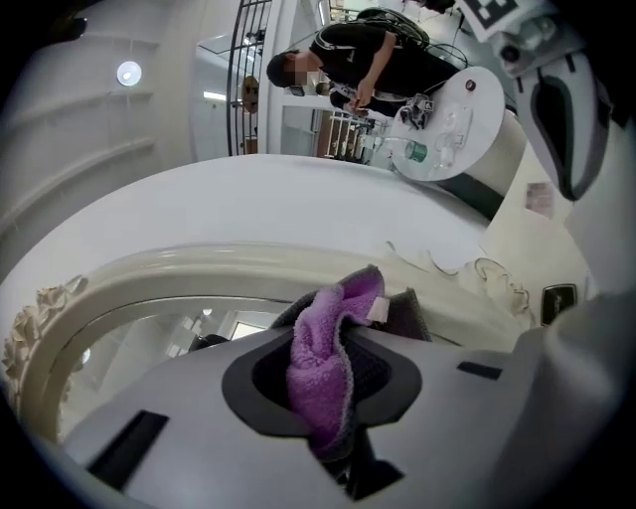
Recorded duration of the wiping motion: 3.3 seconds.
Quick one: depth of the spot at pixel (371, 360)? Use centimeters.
~6.5 cm

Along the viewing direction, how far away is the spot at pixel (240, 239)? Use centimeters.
~15.1 cm

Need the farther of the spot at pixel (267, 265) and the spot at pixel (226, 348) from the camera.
the spot at pixel (267, 265)

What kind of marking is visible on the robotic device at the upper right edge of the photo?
A black-and-white blocky square pattern

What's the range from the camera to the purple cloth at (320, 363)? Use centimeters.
~7.1 cm

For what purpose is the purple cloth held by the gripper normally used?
It is normally used for wiping and cleaning surfaces.

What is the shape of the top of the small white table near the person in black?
The top of the small white table is round.

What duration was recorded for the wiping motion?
The recorded duration of the wiping motion was 3.3 seconds.

